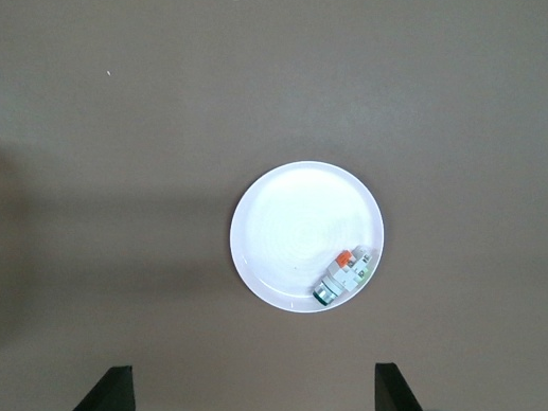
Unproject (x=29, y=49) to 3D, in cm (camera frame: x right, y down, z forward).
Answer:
(-27.5, -17.5, 46.9)

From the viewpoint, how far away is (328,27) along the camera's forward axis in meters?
0.477

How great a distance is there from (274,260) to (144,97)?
0.799 ft

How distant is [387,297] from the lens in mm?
518

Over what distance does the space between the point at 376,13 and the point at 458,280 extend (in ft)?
1.121

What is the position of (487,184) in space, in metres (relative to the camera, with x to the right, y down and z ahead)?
(0.265, -0.026, 0.505)

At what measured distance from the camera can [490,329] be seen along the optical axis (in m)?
0.528

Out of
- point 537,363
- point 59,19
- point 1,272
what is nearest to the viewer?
point 59,19

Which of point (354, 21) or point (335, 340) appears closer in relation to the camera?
point (354, 21)

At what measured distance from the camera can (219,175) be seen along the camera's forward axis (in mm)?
493

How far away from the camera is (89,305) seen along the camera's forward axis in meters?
0.507

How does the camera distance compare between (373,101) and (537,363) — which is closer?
(373,101)

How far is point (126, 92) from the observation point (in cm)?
47.8

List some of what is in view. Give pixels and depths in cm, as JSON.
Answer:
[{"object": "pale plate", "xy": [289, 222], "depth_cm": 49.9}]

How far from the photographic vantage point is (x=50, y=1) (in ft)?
1.522

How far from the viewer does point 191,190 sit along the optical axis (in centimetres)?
49.4

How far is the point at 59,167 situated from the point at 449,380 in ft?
1.855

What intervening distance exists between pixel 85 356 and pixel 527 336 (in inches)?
22.81
